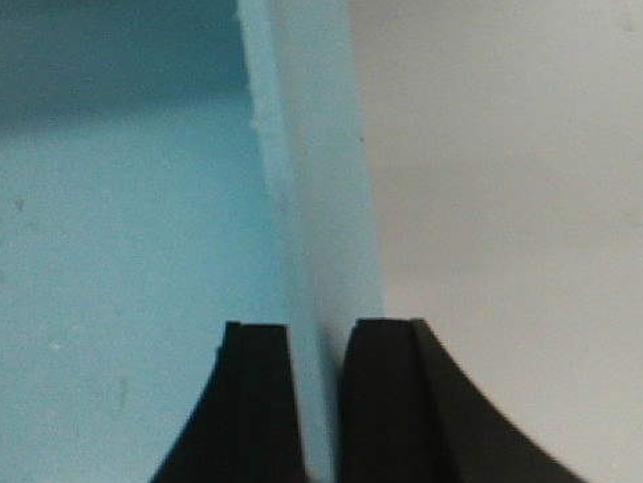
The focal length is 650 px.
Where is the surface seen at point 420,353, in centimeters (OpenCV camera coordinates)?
(1.5, 1.7, 10.1)

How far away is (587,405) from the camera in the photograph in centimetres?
33.0

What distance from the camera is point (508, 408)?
338mm

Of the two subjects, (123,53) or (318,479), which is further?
(123,53)

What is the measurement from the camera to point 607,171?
0.30 meters

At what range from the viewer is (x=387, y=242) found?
12.82 inches

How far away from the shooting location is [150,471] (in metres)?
0.22

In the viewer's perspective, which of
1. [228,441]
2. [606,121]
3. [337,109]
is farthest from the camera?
[606,121]

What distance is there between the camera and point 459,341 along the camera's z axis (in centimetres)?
33.4

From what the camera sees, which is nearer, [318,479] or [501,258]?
[318,479]

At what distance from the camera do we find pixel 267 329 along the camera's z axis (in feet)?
0.35

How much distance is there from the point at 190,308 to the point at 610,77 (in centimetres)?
21.6

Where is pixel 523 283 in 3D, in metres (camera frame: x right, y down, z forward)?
(0.099, 0.020, 0.322)

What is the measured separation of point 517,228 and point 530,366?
0.07 meters

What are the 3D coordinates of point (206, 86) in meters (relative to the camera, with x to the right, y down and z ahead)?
(-0.037, -0.049, 0.207)

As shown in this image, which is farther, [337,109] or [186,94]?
[186,94]

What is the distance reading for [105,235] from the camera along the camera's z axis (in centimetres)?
21.4

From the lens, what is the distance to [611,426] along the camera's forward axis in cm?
32.9

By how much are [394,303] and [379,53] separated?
0.406 ft

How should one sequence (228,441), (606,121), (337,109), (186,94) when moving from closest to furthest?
1. (228,441)
2. (337,109)
3. (186,94)
4. (606,121)

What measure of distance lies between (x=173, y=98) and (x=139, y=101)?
0.01 metres

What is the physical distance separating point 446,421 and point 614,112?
0.846 ft

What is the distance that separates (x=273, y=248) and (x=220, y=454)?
0.13 m
